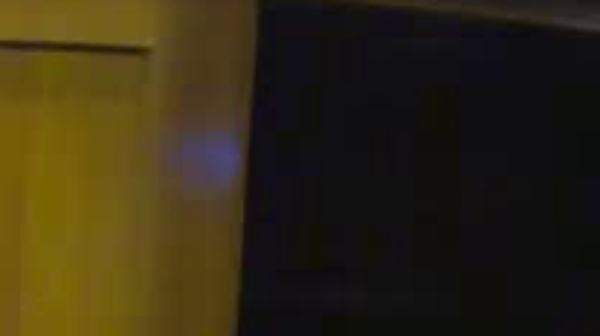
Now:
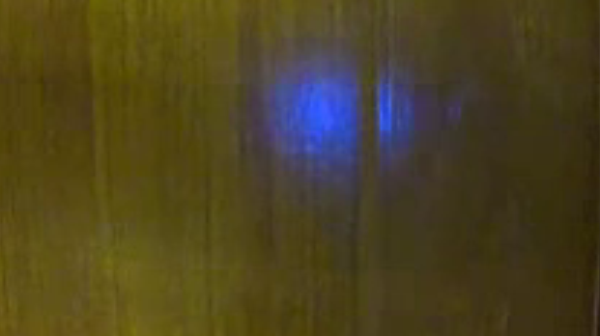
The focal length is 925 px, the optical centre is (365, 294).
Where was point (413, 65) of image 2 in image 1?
out of view
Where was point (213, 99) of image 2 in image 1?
out of view
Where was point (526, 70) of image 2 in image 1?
out of view
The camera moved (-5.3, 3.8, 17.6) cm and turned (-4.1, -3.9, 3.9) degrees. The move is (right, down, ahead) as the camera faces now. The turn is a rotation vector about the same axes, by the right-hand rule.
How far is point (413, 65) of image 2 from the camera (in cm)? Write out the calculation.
Match in image 1: out of view, so can't triangulate
Depth by eye ≈ 11.9 cm
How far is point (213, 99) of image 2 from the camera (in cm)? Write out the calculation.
Match in image 1: out of view, so can't triangulate
Depth by eye ≈ 11.6 cm
